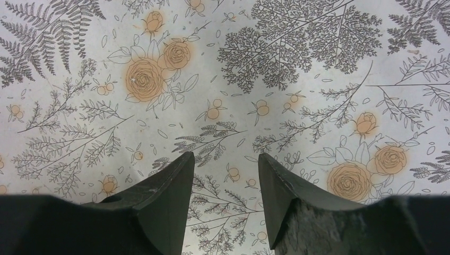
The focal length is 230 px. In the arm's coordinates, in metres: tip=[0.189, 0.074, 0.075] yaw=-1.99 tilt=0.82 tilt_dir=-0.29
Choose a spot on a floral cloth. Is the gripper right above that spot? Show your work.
Floral cloth: at (306, 81)
Where the gripper would land: (237, 144)
Offset right in the picture ~ 0.064 m
Offset up in the picture ~ 0.058 m
Picture right, in the arm's axes = (cos(yaw), sin(yaw)) = (cos(-1.99), sin(-1.99)) = (-0.407, -0.913)
Picture up, in the arm's axes = (-sin(yaw), cos(yaw)) = (0.913, -0.407)
Move = offset right * picture right + offset up * picture up = 0.064 * (-0.407, -0.913) + 0.058 * (0.913, -0.407) = (0.027, -0.082) m
Goal = tip + move = (0.189, 0.074) + (0.027, -0.082) = (0.216, -0.008) m
Distance to move = sqrt(0.027**2 + (-0.082)**2) = 0.086 m
Lined up (within 0.02 m)? 0.086 >= 0.02, so no
